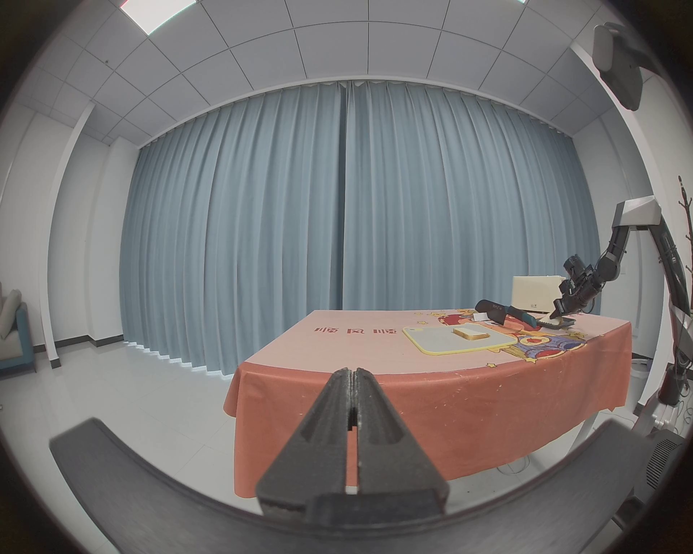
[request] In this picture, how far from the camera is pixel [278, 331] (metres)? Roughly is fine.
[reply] 1.39
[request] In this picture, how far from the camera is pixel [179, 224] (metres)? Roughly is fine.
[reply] 1.47
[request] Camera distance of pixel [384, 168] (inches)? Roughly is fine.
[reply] 52
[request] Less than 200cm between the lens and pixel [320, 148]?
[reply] Yes
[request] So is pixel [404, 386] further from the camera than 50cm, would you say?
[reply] No
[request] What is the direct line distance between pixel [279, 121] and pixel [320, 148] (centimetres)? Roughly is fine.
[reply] 60
